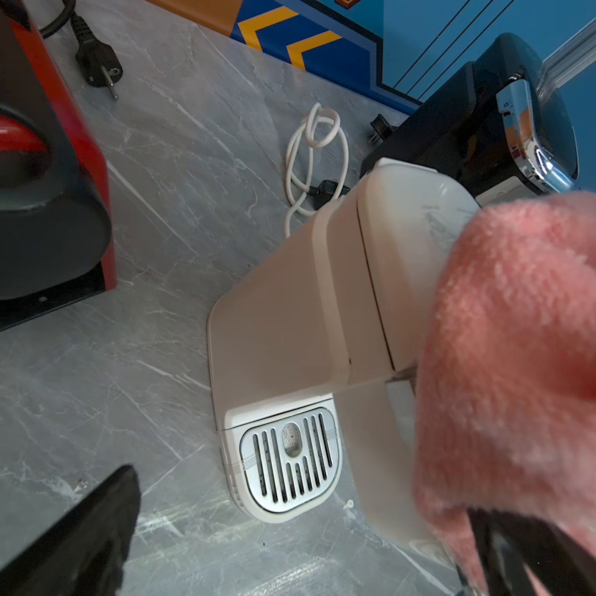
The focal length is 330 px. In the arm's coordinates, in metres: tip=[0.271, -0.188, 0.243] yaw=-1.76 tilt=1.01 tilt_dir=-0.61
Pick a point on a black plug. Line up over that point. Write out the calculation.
Black plug: at (98, 63)
Spot straight below the gripper: (155, 462)
Offset right in the picture ≈ -0.112 m
Offset up in the picture ≈ 0.332 m
Picture right, in the arm's axes = (cos(yaw), sin(yaw)) = (cos(-1.76), sin(-1.76)) = (-0.188, -0.982)
Picture up, in the arm's axes = (-sin(yaw), cos(yaw)) = (0.982, -0.188)
Move = offset right × picture right + offset up × picture up = -0.112 × (-0.188, -0.982) + 0.332 × (0.982, -0.188) = (0.347, 0.048) m
Target = tip + move = (0.271, -0.188) + (0.347, 0.048) = (0.618, -0.140) m
Length of the move = √(0.347² + 0.048²) = 0.350 m
Lined up before moving (within 0.02 m)? 0.350 ≥ 0.02, so no
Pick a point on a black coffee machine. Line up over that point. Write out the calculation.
Black coffee machine: at (492, 137)
Spot straight below the gripper: (155, 462)
Offset right in the picture ≈ 0.251 m
Offset up in the picture ≈ 0.289 m
Picture right, in the arm's axes = (cos(yaw), sin(yaw)) = (cos(-1.76), sin(-1.76)) = (-0.188, -0.982)
Picture up, in the arm's axes = (-sin(yaw), cos(yaw)) = (0.982, -0.188)
Move = offset right × picture right + offset up × picture up = 0.251 × (-0.188, -0.982) + 0.289 × (0.982, -0.188) = (0.237, -0.301) m
Target = tip + move = (0.271, -0.188) + (0.237, -0.301) = (0.508, -0.489) m
Length of the move = √(0.237² + (-0.301)²) = 0.383 m
Lined up before moving (within 0.02 m)? 0.383 ≥ 0.02, so no
